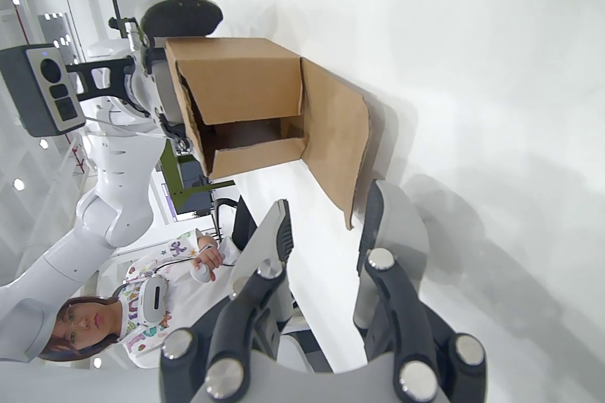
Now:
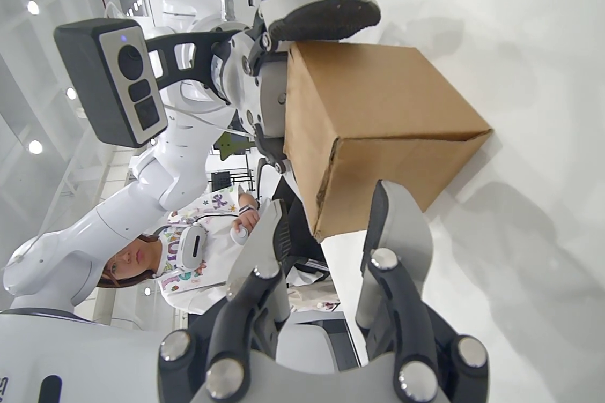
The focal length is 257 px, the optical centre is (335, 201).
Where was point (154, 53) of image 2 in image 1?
[74, 74]
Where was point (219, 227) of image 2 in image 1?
[180, 274]
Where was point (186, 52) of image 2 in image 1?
[103, 75]
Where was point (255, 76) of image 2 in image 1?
[150, 74]
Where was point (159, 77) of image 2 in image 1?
[80, 93]
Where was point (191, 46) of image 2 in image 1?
[106, 70]
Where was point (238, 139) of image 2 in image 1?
[190, 185]
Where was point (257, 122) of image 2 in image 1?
[161, 112]
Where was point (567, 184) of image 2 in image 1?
[328, 65]
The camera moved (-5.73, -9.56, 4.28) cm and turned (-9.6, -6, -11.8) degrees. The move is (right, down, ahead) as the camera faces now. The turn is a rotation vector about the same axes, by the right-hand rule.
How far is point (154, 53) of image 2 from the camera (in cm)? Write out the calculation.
In image 1: (74, 74)
Lens distortion: too large to triangulate
Estimated depth: about 18.2 cm
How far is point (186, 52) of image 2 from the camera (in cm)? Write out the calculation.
In image 1: (103, 75)
Lens distortion: too large to triangulate
Estimated depth: about 20.3 cm
